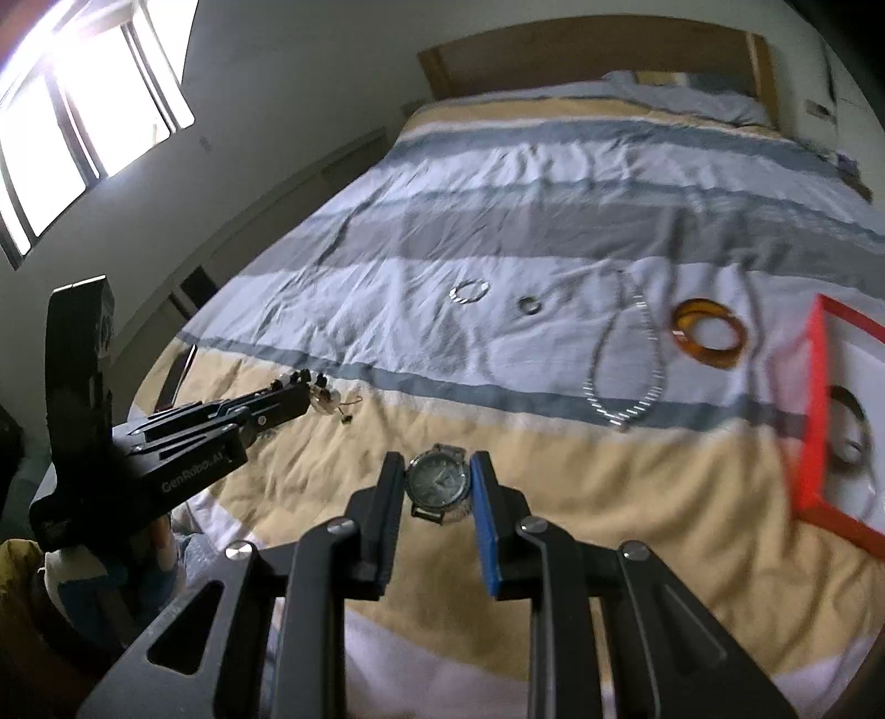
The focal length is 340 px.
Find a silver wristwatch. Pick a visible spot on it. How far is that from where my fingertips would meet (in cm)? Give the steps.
Where the fingertips would meet: at (440, 466), depth ≈ 12.9 cm
Silver wristwatch: at (440, 483), depth ≈ 10.8 cm
Forward = object depth − fingertip depth = 10.8 − 12.9 = -2.1 cm
Right of the fingertips ≈ 0.0 cm
Down from the fingertips ≈ 0.0 cm
Total distance = √(forward² + right² + down²) = √((-2.1)² + 0.0² + 0.0²) = 2.1 cm
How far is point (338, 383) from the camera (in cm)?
33.0
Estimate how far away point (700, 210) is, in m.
0.328
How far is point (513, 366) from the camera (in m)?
0.274
